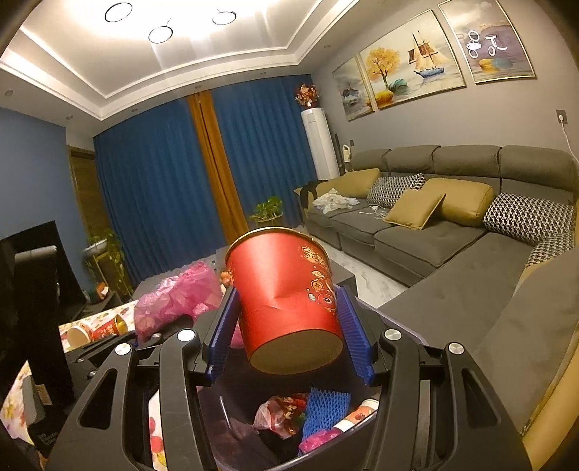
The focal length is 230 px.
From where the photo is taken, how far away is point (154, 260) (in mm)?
2932

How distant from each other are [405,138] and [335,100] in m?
1.408

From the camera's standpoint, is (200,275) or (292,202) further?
(292,202)

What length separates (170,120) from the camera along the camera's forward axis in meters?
2.638

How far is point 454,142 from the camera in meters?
1.446

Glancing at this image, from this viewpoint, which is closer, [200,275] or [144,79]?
[200,275]

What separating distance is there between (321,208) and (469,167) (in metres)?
1.549

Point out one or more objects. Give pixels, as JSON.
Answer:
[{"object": "dark plastic bin", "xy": [252, 451]}]

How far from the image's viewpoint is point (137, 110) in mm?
2300

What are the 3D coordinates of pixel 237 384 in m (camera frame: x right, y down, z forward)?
(-0.079, 0.227, 0.285)

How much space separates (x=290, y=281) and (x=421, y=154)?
83.32 inches

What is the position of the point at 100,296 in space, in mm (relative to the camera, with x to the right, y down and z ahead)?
(-1722, 555, 1455)

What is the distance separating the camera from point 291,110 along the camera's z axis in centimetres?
313.9

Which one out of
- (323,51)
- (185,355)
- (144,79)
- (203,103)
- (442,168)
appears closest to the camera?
(185,355)

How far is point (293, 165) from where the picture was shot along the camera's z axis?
3.330 m

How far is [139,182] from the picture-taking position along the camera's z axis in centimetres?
266.9

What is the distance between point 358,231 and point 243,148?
2.195 meters

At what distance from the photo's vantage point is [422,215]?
52.24 inches
